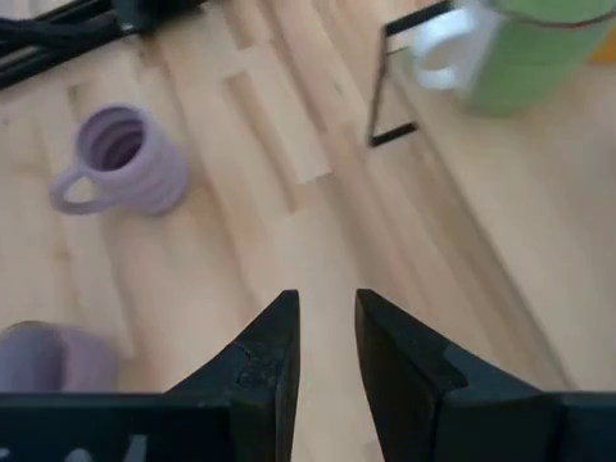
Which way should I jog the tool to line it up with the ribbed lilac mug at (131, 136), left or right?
left
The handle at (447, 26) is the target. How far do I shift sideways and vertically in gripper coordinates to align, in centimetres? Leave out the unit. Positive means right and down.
+7.9, -8.4
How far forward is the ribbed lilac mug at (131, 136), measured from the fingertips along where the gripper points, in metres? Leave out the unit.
0.347
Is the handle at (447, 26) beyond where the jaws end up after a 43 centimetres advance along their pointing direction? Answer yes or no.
No.
